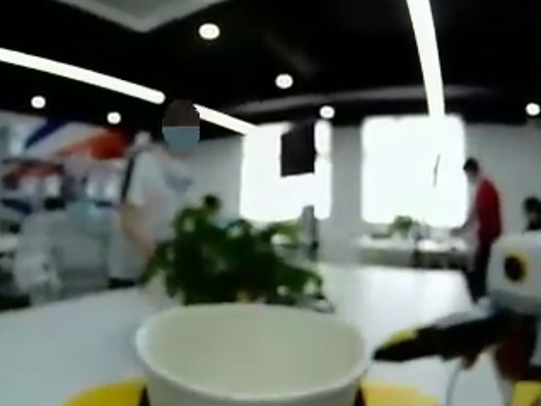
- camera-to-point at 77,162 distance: 510 cm
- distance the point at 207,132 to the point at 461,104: 430 cm
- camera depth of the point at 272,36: 342 cm
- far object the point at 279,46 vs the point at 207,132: the point at 207,132
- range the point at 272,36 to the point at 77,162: 361 cm
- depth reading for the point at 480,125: 459 cm
